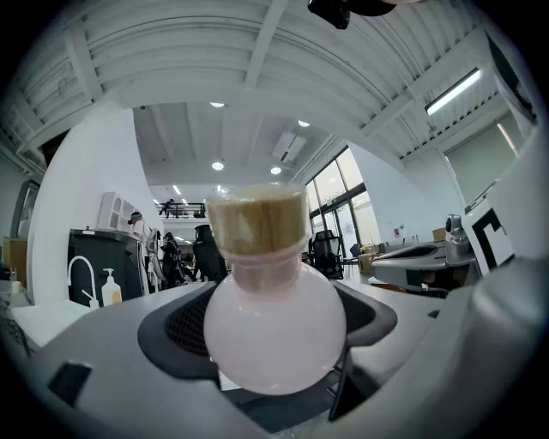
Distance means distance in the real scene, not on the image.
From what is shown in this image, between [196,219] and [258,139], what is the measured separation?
465.5cm

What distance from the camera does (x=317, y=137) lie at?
4872mm

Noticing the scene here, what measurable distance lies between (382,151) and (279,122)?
4.063m

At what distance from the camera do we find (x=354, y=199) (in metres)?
4.272

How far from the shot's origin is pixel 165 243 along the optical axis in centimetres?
285.8

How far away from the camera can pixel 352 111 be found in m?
1.417

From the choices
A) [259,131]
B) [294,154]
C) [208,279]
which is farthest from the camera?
[294,154]

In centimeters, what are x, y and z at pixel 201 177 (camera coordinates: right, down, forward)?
(-370.2, -219.2, 596.7)

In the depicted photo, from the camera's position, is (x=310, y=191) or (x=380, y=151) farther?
(x=310, y=191)

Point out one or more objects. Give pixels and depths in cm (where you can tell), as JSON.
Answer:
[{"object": "tan stopper", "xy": [257, 221], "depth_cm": 5.8}, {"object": "bottle", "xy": [275, 334]}]

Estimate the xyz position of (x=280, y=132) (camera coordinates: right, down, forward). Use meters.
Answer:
(0.274, -3.740, 4.933)

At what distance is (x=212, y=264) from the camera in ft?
3.823

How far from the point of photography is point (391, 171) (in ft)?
8.817

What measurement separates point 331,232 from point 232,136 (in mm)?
5511

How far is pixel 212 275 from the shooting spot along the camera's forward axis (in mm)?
1176

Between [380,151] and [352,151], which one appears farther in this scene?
[352,151]

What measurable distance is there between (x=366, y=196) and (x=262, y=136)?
478.7 centimetres

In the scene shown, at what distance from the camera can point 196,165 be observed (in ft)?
18.566
